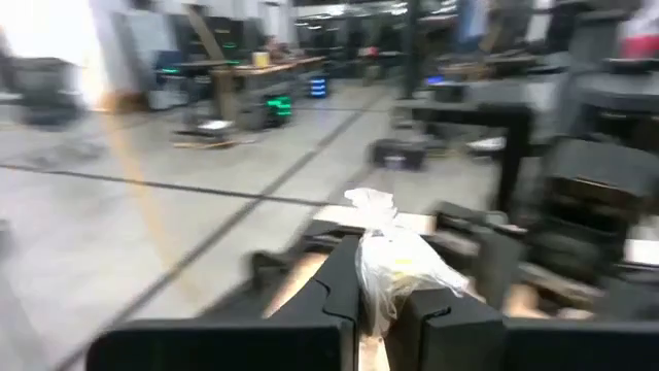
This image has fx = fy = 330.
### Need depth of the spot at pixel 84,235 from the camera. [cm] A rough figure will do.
229 centimetres from the camera.

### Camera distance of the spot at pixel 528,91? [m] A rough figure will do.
It's 1.01 metres away.

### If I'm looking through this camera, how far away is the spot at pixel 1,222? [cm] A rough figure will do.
Its depth is about 234 centimetres.

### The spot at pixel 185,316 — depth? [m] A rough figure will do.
Roughly 1.58 metres.

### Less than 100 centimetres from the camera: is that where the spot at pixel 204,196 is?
No

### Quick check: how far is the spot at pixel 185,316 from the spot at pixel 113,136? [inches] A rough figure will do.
152 inches or so.

